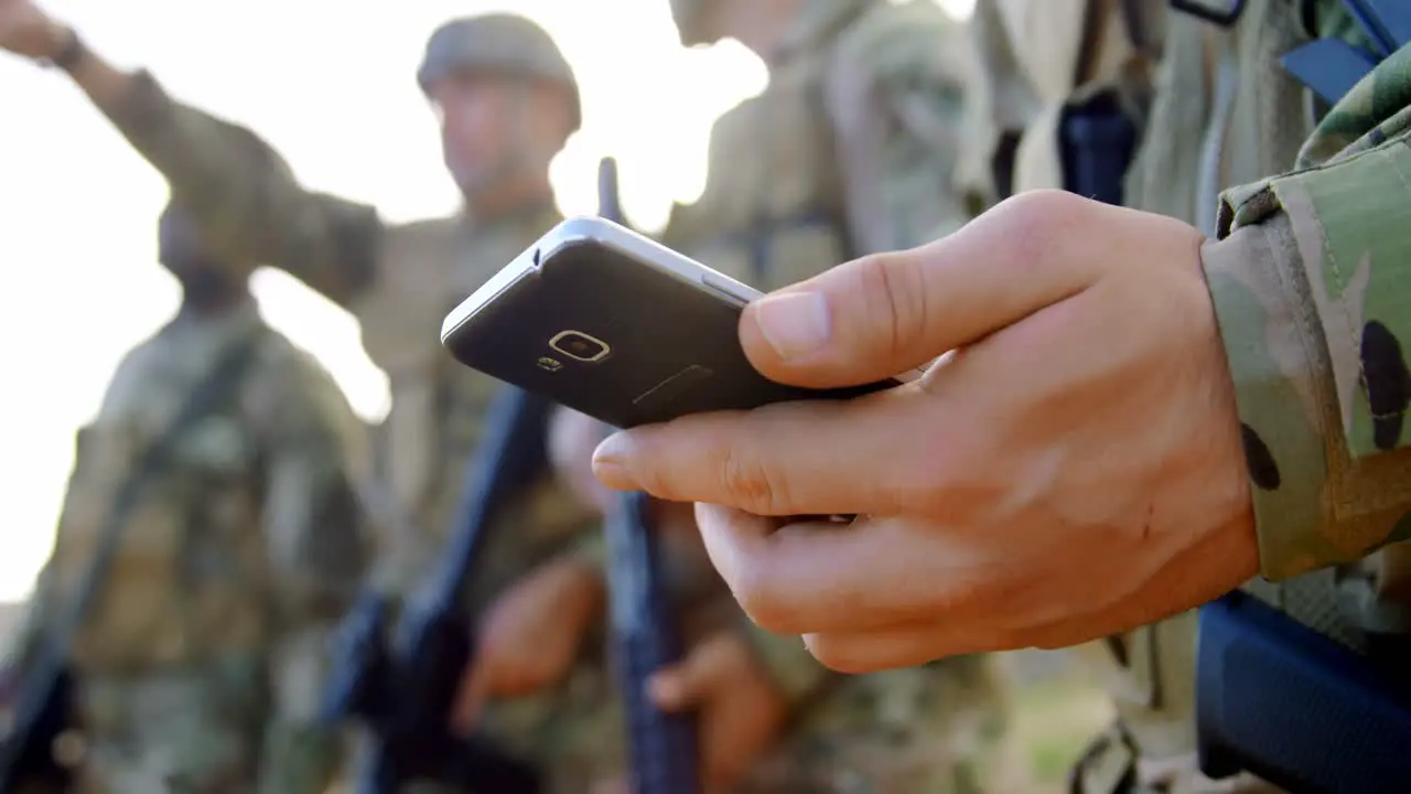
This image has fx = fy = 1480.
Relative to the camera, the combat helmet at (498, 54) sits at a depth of 2.53 m.
